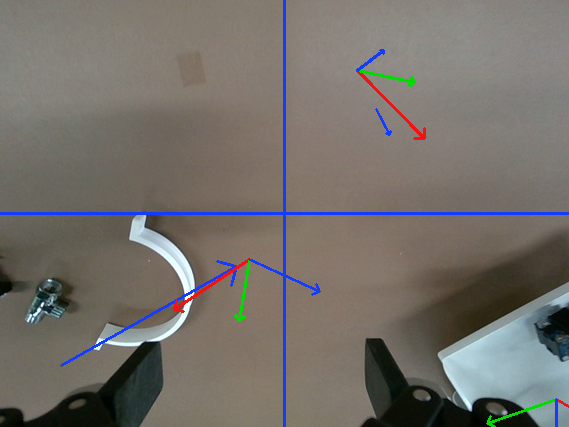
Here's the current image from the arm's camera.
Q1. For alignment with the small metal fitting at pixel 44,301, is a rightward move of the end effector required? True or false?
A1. false

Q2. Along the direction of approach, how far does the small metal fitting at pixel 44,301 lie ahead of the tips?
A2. 9.5 inches

